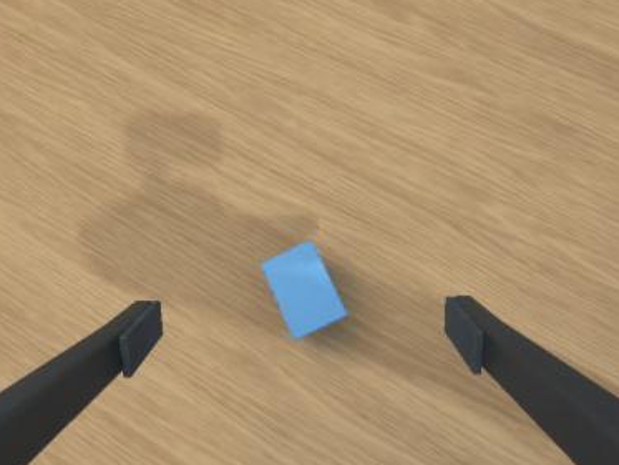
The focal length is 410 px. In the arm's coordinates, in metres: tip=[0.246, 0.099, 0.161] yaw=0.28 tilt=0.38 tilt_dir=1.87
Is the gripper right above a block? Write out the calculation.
Block: at (302, 289)
Where the gripper would land: (309, 306)
Gap right in the picture ≈ -0.004 m
Gap up in the picture ≈ 0.009 m
Picture right, in the arm's axes = (cos(yaw), sin(yaw)) = (cos(0.28), sin(0.28)) = (0.961, 0.276)
Picture up, in the arm's axes = (-sin(yaw), cos(yaw)) = (-0.276, 0.961)
Move = gap right × picture right + gap up × picture up = -0.004 × (0.961, 0.276) + 0.009 × (-0.276, 0.961) = (-0.006, 0.008) m
New position = tip + move = (0.246, 0.099) + (-0.006, 0.008) = (0.240, 0.107) m
Distance to move = √((-0.006)² + 0.008²) = 0.010 m
Lined up (within 0.02 m)? 0.010 < 0.02, so yes
